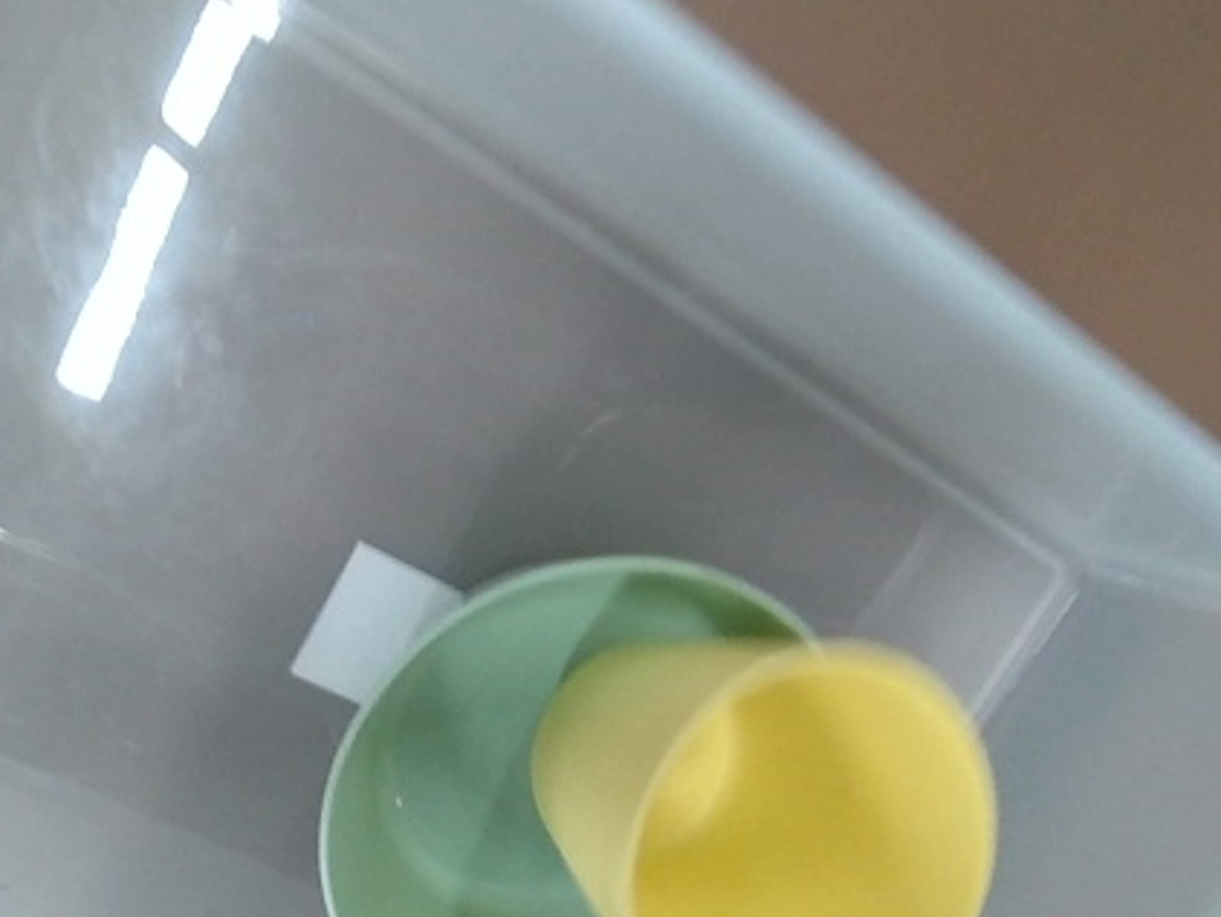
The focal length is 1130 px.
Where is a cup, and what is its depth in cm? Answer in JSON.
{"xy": [791, 820], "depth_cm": 25.8}
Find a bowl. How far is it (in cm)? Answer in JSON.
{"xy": [464, 837], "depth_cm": 28.2}
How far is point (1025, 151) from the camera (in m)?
0.271
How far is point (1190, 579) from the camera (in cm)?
25.4
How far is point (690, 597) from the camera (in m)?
0.272
